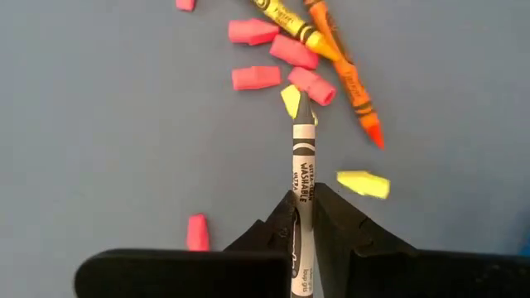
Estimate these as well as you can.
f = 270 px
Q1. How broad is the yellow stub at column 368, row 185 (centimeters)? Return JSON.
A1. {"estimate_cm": 1.1}

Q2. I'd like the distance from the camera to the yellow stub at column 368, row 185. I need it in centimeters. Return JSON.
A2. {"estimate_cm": 13.2}

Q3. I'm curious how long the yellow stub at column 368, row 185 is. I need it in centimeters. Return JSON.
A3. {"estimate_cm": 2.5}

